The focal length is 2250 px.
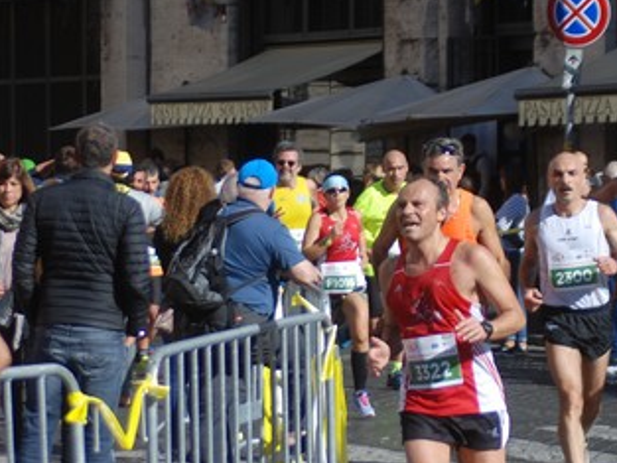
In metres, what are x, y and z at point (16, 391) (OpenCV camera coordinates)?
(-1.07, 0.58, 8.23)

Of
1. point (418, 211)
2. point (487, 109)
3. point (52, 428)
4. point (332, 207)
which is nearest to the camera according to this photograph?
point (418, 211)

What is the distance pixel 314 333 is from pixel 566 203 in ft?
7.47

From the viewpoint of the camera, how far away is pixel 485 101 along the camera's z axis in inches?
910

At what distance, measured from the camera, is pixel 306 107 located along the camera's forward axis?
25.3 meters

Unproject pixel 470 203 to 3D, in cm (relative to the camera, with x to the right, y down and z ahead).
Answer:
(85, -14, 1185)

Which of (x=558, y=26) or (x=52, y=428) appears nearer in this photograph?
(x=52, y=428)

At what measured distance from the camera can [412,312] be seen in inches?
340

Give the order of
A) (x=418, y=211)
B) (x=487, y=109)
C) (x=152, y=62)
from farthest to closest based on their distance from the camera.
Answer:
(x=152, y=62)
(x=487, y=109)
(x=418, y=211)

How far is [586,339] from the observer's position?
10945 millimetres

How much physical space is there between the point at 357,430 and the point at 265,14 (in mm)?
15415

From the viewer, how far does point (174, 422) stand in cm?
835

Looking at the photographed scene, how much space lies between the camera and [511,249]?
67.5ft

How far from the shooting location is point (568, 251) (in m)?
11.1

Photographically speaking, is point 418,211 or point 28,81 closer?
point 418,211

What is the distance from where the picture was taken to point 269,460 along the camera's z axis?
9.00m

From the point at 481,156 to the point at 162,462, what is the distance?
16.0 m

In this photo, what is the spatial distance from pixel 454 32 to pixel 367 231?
910 cm

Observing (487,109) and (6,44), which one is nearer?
(487,109)

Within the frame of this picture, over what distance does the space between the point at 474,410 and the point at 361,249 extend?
7.12 meters

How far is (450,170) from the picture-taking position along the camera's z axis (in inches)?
466

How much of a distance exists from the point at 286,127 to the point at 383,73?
2.09 meters

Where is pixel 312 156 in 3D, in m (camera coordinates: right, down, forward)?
(0.05, -0.91, 27.48)
